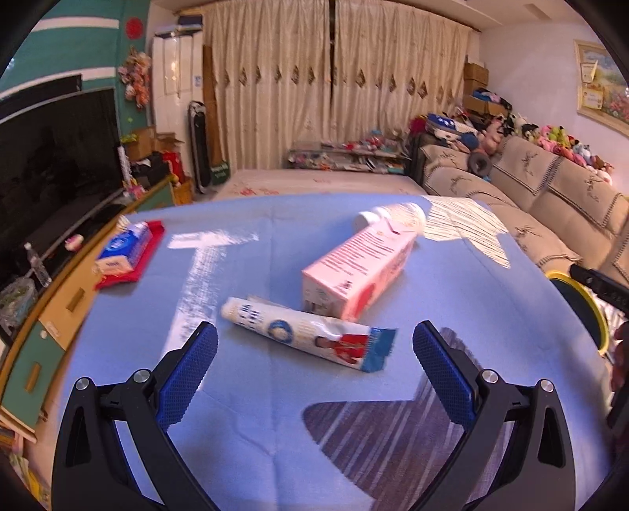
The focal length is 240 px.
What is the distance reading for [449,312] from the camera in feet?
0.661

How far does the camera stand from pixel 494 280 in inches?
9.36

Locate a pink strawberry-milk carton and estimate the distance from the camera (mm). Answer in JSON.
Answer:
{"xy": [354, 271], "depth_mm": 170}

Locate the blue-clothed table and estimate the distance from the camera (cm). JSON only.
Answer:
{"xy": [252, 413], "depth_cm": 13.0}

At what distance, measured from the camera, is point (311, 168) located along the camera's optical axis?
231.6 centimetres

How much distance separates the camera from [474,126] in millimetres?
1873

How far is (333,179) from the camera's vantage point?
6.745ft

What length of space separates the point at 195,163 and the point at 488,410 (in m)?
2.457

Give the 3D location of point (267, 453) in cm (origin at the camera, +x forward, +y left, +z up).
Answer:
(10.9, 2.7, -11.7)

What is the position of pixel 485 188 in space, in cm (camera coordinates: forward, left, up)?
(133.0, -122.0, 49.8)

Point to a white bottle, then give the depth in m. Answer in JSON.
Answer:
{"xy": [393, 214], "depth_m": 0.256}

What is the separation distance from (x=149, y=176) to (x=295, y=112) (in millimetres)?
1676

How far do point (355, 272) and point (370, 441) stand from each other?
11.7cm

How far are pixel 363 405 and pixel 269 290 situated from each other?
0.429ft

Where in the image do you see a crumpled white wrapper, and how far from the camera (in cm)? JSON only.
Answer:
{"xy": [311, 338], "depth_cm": 15.3}

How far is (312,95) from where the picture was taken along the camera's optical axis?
2.202m

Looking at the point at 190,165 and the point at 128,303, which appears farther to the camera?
the point at 190,165

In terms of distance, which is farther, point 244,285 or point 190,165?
point 190,165

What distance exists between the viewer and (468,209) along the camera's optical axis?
0.349 m

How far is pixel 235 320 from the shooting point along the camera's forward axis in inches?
6.72

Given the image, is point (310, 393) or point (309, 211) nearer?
point (310, 393)
